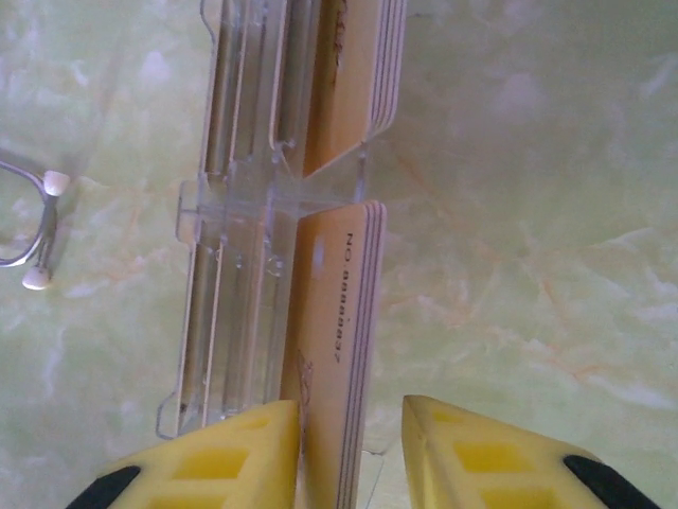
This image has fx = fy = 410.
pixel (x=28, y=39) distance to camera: 9.6 inches.
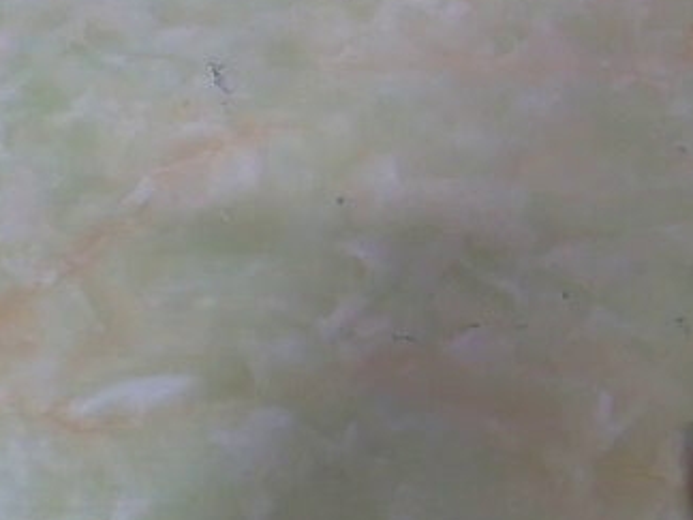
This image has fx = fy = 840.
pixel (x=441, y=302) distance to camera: 8.1 inches.
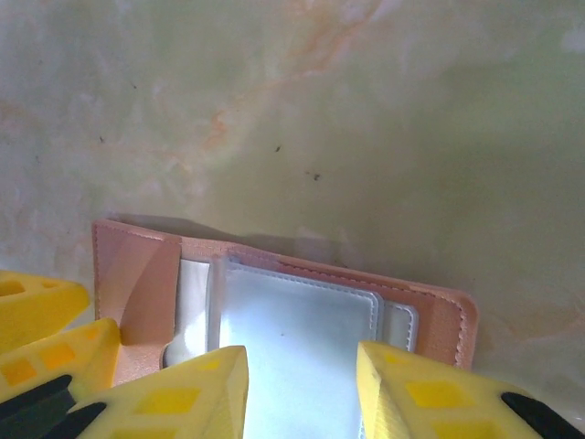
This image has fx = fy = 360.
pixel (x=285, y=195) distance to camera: 4.7 inches.
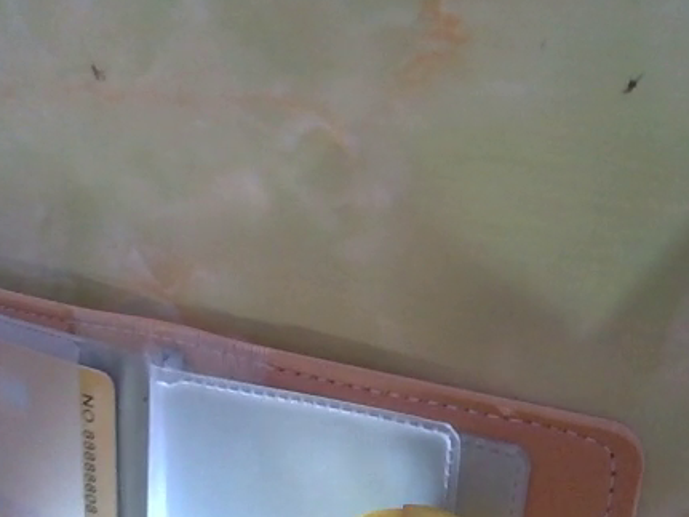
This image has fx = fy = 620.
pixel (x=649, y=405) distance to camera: 3.1 inches.
